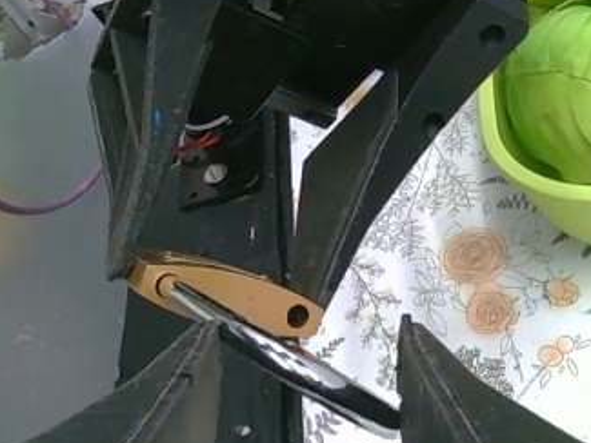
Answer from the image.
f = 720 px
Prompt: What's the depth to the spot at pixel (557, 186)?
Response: 32.9 cm

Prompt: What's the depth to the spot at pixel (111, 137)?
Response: 23.1 cm

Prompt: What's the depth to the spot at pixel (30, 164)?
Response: 68.8 cm

